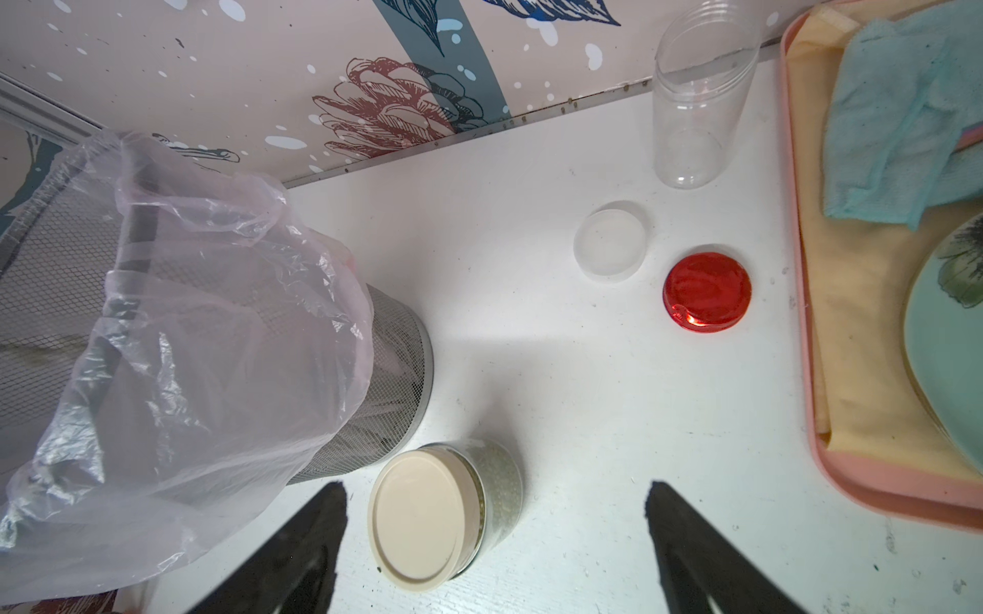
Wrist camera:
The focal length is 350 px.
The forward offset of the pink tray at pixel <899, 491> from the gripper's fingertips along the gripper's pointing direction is 3 in.
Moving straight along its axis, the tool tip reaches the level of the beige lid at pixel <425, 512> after 3 in.
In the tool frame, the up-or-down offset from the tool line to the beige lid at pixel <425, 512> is 5 in down.
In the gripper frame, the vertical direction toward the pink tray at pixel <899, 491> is down.
